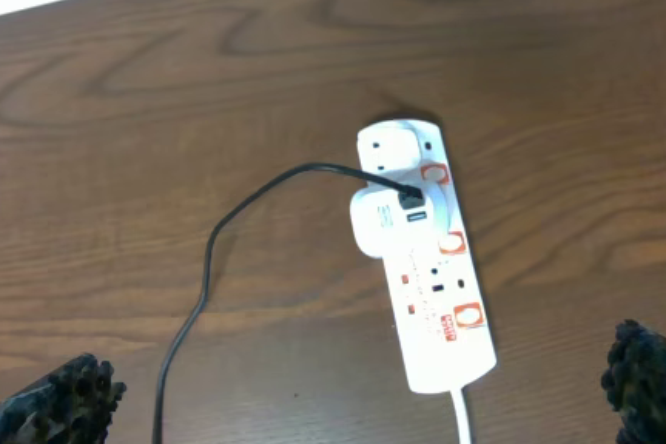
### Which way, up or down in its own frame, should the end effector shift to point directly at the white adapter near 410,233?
Down

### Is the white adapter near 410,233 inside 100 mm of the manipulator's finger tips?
No

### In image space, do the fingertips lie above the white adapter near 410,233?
No

